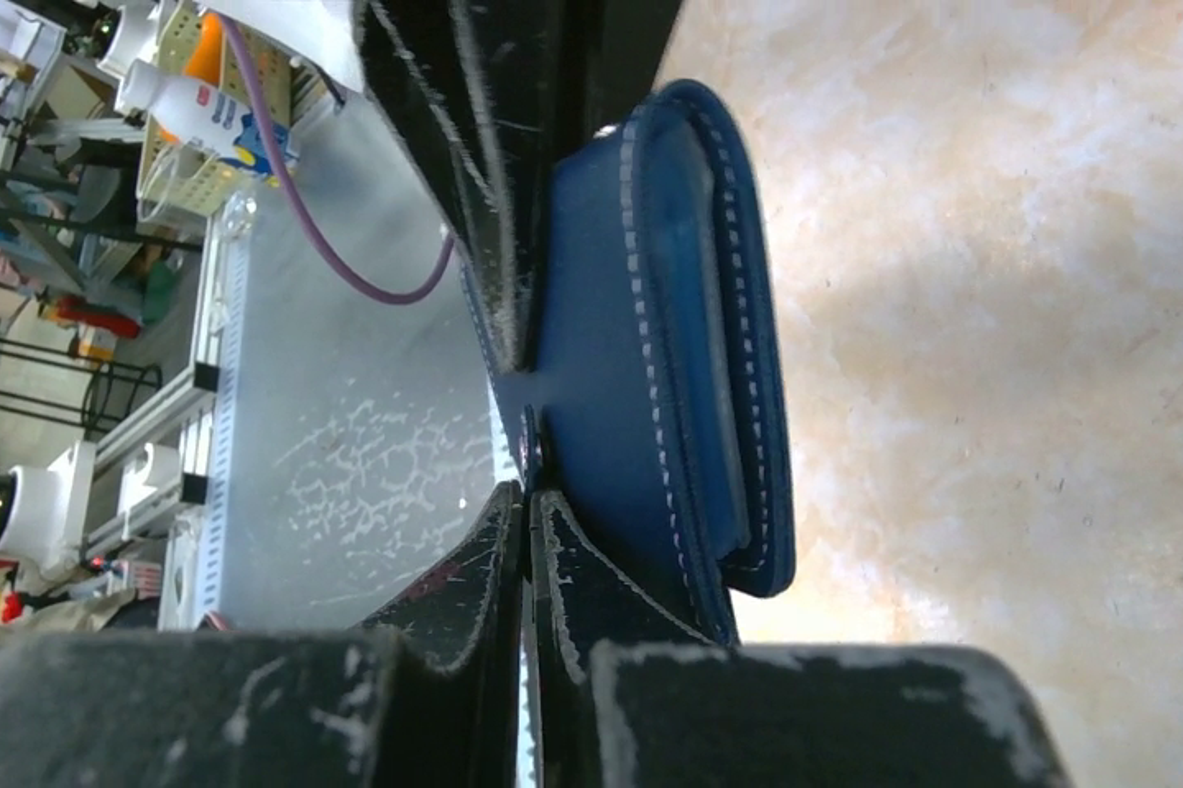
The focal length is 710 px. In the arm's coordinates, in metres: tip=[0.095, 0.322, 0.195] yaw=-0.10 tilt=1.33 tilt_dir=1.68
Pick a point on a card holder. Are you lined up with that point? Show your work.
Card holder: pixel (651, 386)
Going straight down, the gripper lands at: (841, 583)
Error right in the picture ≈ 0.048 m (as if seen from straight overhead; perspective puts the point's pixel left of the landing spot)
Error up in the picture ≈ 0.004 m
Picture right, in the arm's axes = (cos(yaw), sin(yaw)) = (cos(-0.10), sin(-0.10)) = (0.995, -0.100)
Picture up, in the arm's axes = (-sin(yaw), cos(yaw)) = (0.100, 0.995)
Move = error right · picture right + error up · picture up = 0.048 · (0.995, -0.100) + 0.004 · (0.100, 0.995) = (0.048, -0.001) m
New position = tip + move = (0.095, 0.322) + (0.048, -0.001) = (0.143, 0.321) m
Length of the move = √(0.048² + (-0.001)²) = 0.048 m
Lined up (within 0.02 m)? 0.048 ≥ 0.02, so no
